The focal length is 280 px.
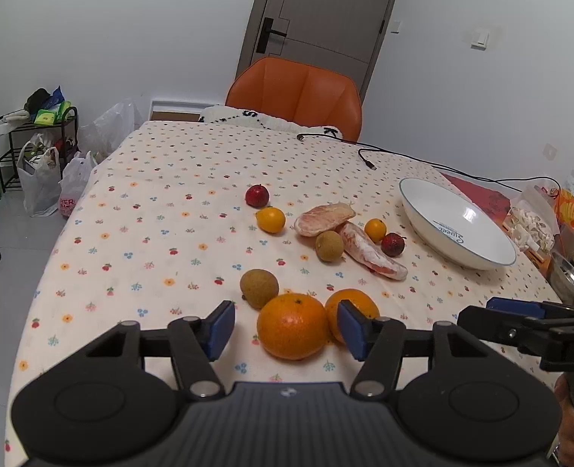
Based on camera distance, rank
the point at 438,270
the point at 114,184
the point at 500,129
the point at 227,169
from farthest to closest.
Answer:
the point at 500,129, the point at 227,169, the point at 438,270, the point at 114,184

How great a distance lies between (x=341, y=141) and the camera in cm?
64.4

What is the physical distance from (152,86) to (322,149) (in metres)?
1.442

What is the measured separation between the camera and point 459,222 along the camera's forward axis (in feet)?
1.333

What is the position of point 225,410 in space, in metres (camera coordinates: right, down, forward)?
(-0.013, 0.038, 0.050)

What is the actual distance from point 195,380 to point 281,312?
3.85 inches

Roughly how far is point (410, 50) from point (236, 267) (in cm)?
175.6

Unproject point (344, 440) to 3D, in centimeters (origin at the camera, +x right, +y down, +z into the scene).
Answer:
(1.1, 3.9, 4.2)

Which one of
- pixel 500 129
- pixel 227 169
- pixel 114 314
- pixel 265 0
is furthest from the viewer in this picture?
pixel 265 0

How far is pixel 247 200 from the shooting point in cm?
30.0

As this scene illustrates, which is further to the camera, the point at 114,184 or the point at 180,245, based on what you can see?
the point at 114,184

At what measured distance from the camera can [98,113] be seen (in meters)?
1.375

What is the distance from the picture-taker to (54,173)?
1.111 m

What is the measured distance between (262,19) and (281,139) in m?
1.359

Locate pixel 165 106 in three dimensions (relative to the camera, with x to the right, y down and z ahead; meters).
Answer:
(-0.746, -0.782, 1.492)

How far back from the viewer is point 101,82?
4.151 ft

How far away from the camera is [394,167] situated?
58.7 centimetres

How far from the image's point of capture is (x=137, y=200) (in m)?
0.261

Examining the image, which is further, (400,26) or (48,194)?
(400,26)

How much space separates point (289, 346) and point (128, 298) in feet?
0.378

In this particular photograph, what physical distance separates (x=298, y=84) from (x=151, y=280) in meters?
0.967

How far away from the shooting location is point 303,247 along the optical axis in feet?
0.873

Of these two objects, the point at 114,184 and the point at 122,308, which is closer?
the point at 122,308
